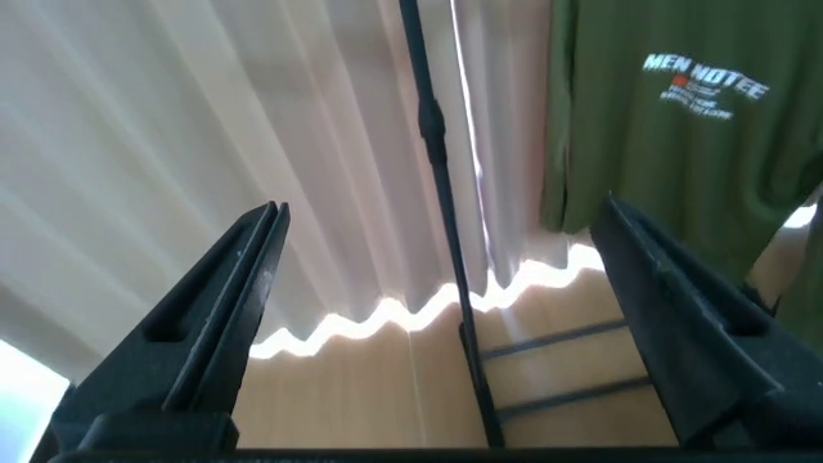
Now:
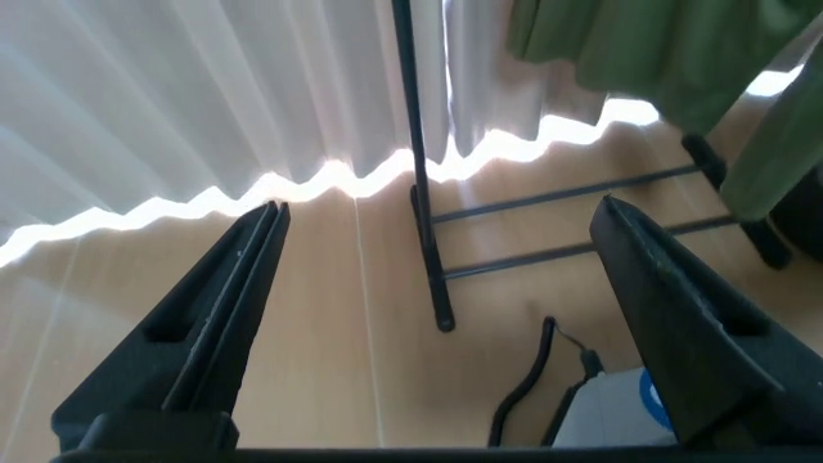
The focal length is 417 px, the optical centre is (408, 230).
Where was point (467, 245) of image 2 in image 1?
[517, 379]
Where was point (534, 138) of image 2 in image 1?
[565, 266]
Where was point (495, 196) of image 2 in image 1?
[537, 327]
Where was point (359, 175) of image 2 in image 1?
[412, 311]
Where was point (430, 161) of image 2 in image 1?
[473, 293]
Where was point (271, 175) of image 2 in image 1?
[334, 316]
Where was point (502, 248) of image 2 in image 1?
[549, 380]
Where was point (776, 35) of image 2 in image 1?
[760, 215]
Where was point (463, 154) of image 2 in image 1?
[503, 286]
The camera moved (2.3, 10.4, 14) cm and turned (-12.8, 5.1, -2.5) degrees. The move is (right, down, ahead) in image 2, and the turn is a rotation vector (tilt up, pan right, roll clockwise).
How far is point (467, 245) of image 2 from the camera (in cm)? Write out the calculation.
Match in image 1: (517, 379)
Lens distortion: small
Corrected for the turn = (517, 379) rotated by (12.8, -5.1, 2.5) degrees = (469, 282)
Parallax in y = 282 - 245 = 37 px
Pixels from centre = 282 - 230 = 52 px
Depth = (focal length * move down - pixels from centre * move ahead) / parallax = (417 * 10.4 - 52 * 14) / 37 = (4336.8 - 728) / 37 = 3608.8 / 37 = 97.5 cm
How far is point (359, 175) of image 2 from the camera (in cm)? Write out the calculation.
Match in image 1: (412, 311)
Lens distortion: small
Corrected for the turn = (412, 311) rotated by (12.8, -5.1, 2.5) degrees = (373, 216)
Parallax in y = 216 - 175 = 41 px
Pixels from centre = 216 - 230 = -14 px
Depth = (focal length * move down - pixels from centre * move ahead) / parallax = (417 * 10.4 - (-14) * 14) / 41 = (4336.8 - (-196)) / 41 = 4532.8 / 41 = 110.6 cm
